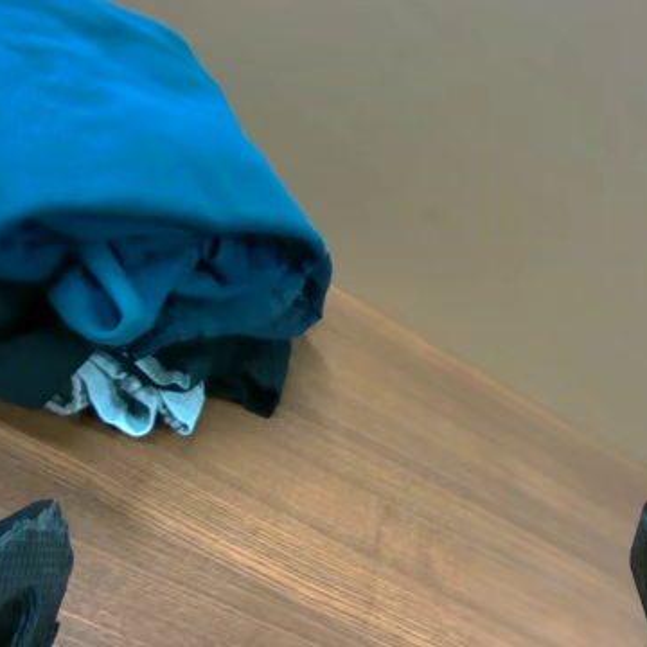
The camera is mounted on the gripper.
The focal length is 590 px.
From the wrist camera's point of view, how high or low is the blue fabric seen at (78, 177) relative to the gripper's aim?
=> 2.5 centimetres up
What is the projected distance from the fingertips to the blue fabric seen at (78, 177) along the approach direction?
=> About 15.2 centimetres
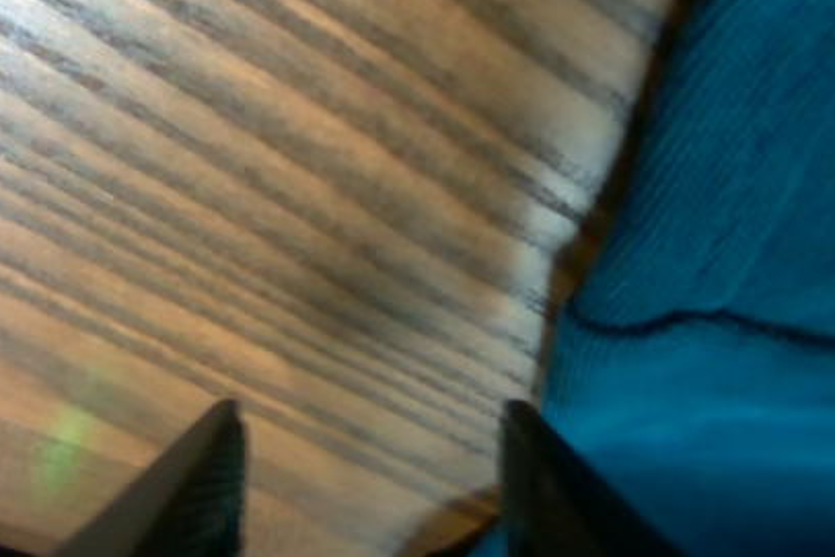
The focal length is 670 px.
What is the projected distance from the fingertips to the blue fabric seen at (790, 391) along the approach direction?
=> About 1.0 centimetres
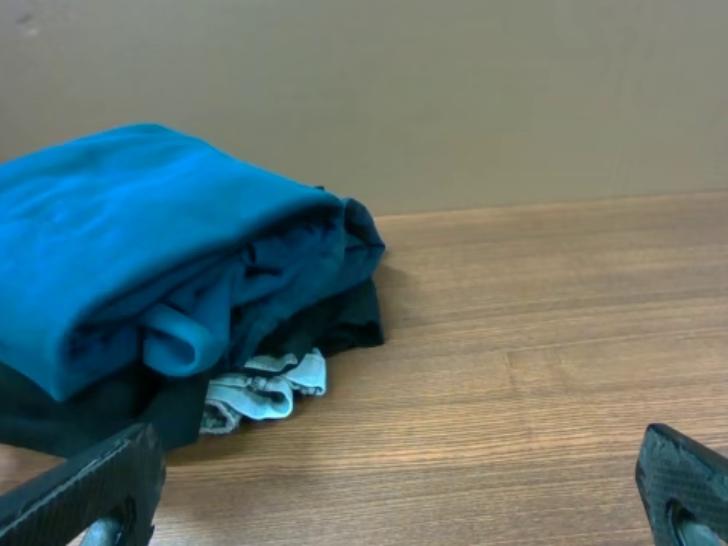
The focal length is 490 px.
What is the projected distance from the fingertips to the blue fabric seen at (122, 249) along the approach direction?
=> About 15.8 centimetres
